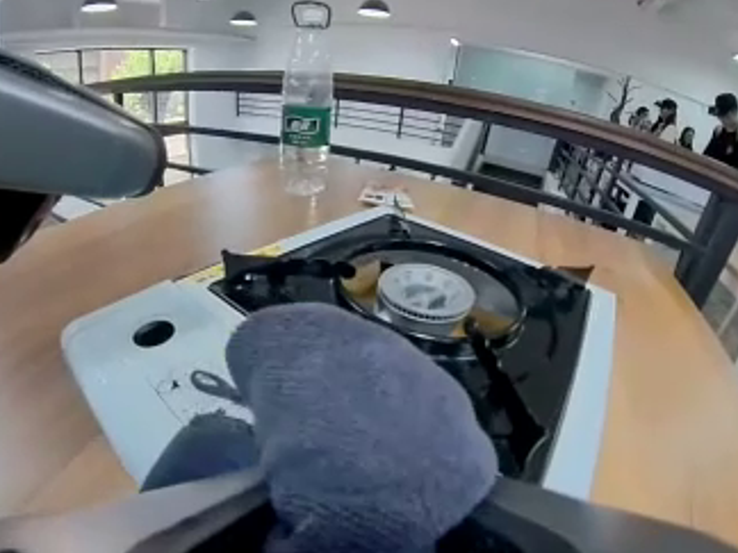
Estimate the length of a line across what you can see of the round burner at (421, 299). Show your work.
Actual span ≈ 6.4 cm
Opposite edges: (376, 285), (469, 314)
Span in pixels = √((469 - 376)² + (314 - 285)²) = 97 px
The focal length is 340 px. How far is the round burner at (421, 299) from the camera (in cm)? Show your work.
Depth = focal length · actual span / span in pixels = 340 · 6.4 / 97 = 22.4 cm
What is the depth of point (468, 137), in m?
4.670
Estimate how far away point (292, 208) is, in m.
0.562
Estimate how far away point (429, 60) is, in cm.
504.9
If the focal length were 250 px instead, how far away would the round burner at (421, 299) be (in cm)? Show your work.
Depth = focal length · actual span / span in pixels = 250 · 6.4 / 97 = 16.5 cm
